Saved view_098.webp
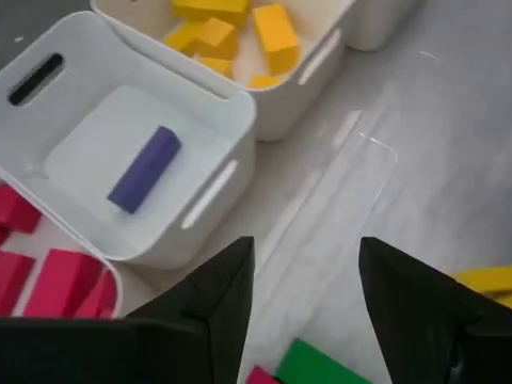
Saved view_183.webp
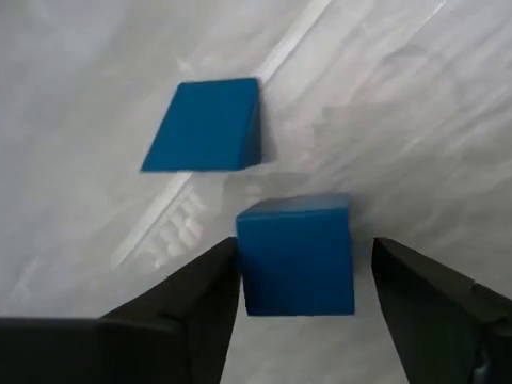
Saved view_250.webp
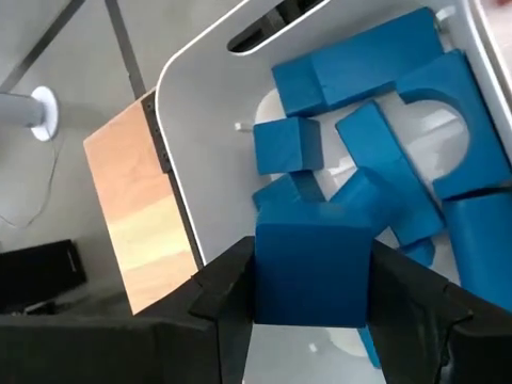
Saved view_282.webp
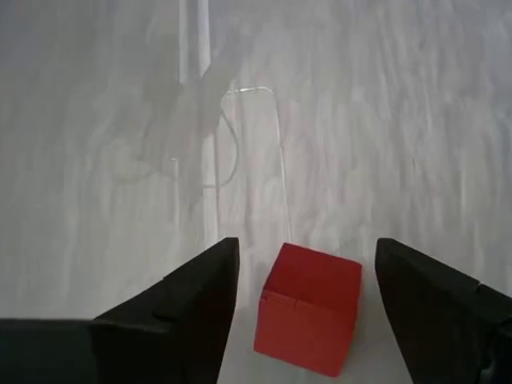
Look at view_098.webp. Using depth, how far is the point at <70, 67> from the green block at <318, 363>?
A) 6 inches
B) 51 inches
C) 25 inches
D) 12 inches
D

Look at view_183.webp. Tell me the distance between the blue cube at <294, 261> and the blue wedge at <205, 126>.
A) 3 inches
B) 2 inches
B

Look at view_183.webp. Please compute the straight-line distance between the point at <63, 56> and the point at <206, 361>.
5 inches

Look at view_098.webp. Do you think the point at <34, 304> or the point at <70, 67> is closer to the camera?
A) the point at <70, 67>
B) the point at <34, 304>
B

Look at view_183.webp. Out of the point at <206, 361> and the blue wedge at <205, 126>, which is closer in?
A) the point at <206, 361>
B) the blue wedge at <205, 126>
A

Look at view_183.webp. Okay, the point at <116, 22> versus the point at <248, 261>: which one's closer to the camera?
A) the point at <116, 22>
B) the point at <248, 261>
B

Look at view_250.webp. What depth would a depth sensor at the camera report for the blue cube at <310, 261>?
4 inches

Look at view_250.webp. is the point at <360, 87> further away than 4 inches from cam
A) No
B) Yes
B

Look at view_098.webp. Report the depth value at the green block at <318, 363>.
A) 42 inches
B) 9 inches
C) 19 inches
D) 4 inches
B

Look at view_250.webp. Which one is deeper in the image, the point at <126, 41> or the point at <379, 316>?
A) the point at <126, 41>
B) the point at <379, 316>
A

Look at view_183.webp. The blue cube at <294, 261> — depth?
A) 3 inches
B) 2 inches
A

